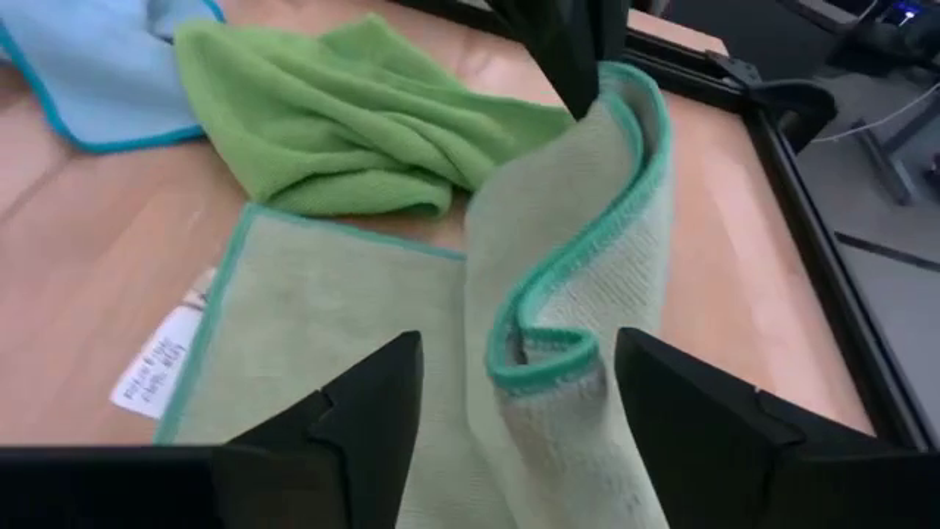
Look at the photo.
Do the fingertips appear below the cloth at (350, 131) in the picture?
Yes.

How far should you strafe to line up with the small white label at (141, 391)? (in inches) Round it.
Best guess: 6 inches left.

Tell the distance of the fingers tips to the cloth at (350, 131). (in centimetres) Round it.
Approximately 22 centimetres.

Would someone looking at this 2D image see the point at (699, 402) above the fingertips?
No.

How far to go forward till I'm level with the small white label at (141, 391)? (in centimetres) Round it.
7 centimetres more.

